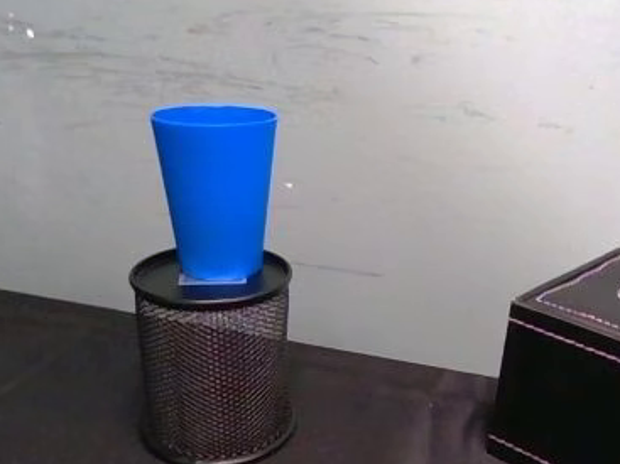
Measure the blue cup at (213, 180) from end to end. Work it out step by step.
Physical span ~ 9.4 cm
Edges: (213, 105), (213, 280)
Span in the image = 280 - 105 = 175 px
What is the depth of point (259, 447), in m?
0.363
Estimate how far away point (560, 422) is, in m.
0.340
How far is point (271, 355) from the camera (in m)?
0.346
